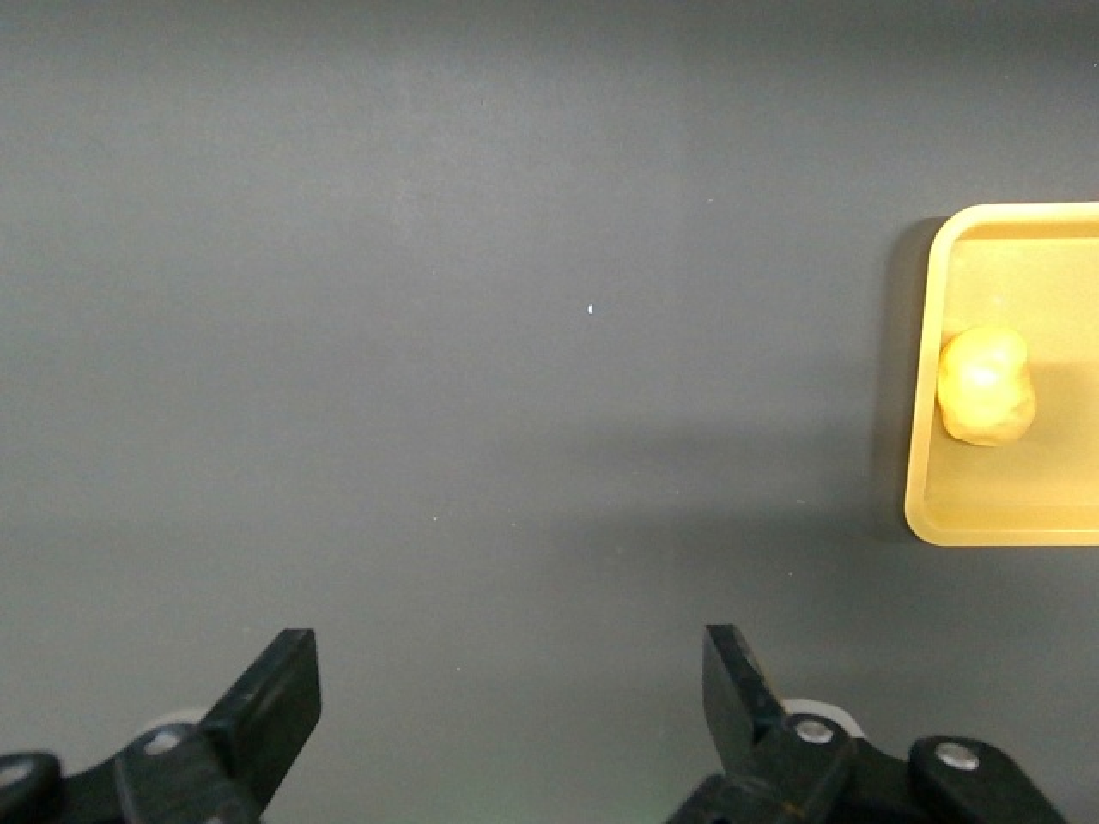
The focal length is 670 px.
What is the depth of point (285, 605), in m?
0.599
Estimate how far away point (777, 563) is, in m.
0.575
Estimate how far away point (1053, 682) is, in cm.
59.2
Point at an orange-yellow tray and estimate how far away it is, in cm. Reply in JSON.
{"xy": [1013, 265], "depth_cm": 51.0}
